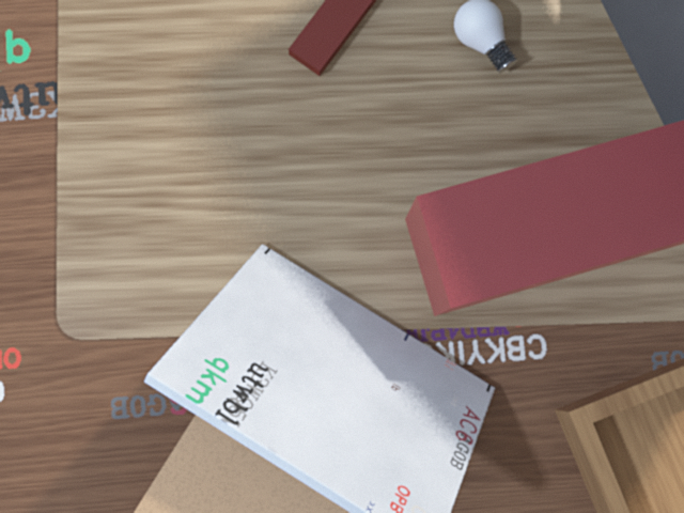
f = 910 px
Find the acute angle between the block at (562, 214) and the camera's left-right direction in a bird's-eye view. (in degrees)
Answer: 16°
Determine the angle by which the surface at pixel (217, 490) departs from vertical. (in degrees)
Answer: 90°
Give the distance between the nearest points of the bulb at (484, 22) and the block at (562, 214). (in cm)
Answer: 6 centimetres
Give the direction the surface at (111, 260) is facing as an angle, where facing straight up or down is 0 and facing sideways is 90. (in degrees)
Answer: 0°
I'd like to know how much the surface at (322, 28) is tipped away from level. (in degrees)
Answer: 0°
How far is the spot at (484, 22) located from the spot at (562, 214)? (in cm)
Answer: 11 centimetres
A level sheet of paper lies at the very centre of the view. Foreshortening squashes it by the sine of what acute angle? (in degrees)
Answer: 83°
